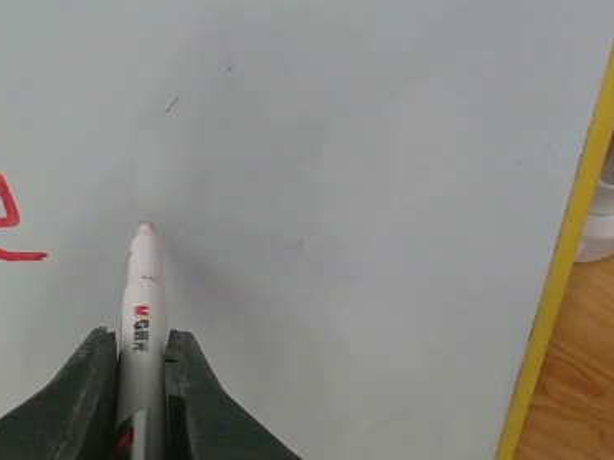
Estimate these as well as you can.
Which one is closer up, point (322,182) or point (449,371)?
point (322,182)
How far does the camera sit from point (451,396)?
approx. 24.6 cm
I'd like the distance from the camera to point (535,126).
approx. 20.0 cm
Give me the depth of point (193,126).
approx. 18.3 cm
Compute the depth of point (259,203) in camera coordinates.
approx. 19.7 cm
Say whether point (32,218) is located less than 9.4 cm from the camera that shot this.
nope
